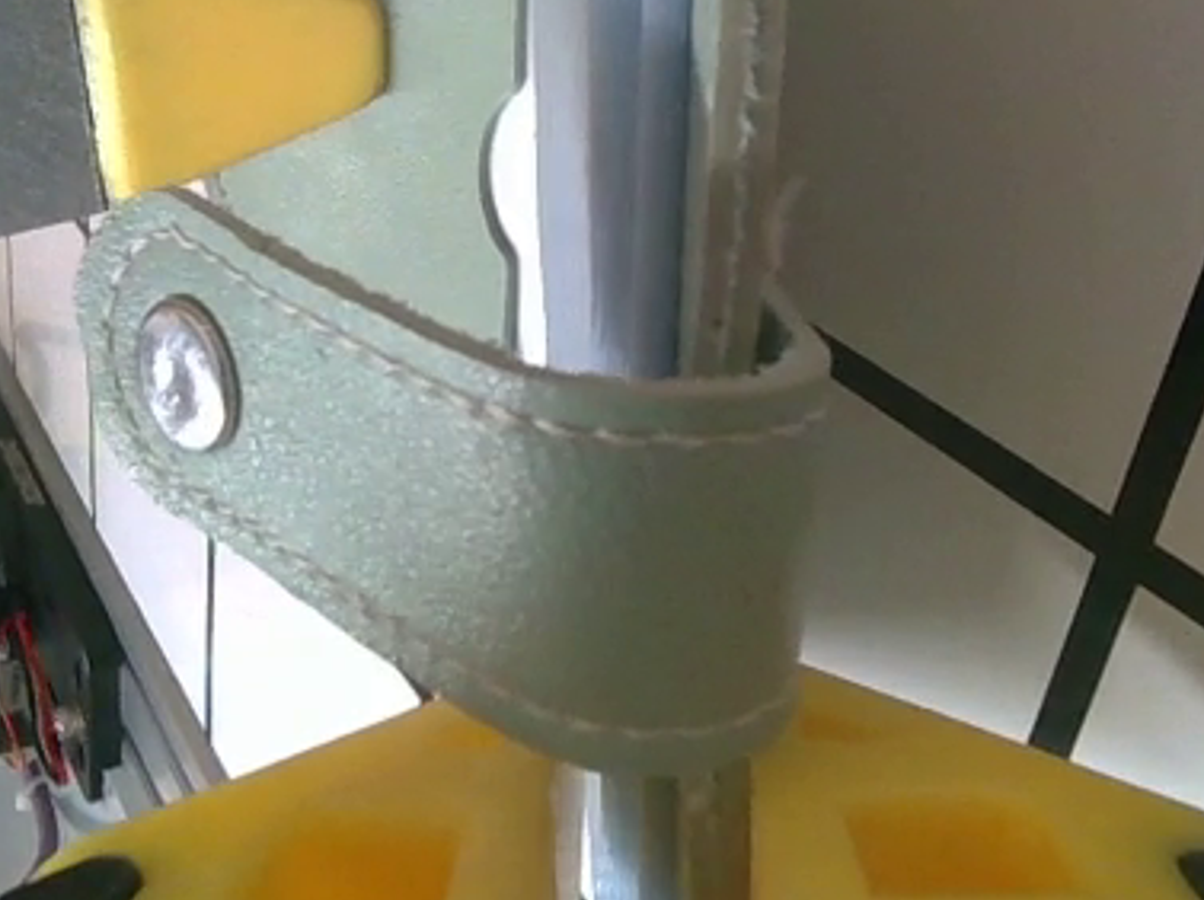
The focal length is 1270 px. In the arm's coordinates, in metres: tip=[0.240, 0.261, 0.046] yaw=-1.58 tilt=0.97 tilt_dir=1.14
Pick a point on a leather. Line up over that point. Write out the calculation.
Leather: at (566, 550)
Where the gripper would land: (970, 605)
Error right in the image ≈ 0.022 m (measured parallel to the ground, though from here the point appears left of the landing spot)
Error up in the image ≈ 0.024 m
Image right, in the arm's axes = (cos(yaw), sin(yaw)) = (cos(-1.58), sin(-1.58)) = (-0.009, -1.000)
Image up, in the arm's axes = (-sin(yaw), cos(yaw)) = (1.000, -0.009)
Move = error right * image right + error up * image up = 0.022 * (-0.009, -1.000) + 0.024 * (1.000, -0.009) = (0.024, -0.022) m
New position = tip + move = (0.240, 0.261) + (0.024, -0.022) = (0.264, 0.239) m
Distance to move = sqrt(0.024^2 + (-0.022)^2) = 0.033 m
Lined up already (within 0.02 m)? 0.033 >= 0.02, so no
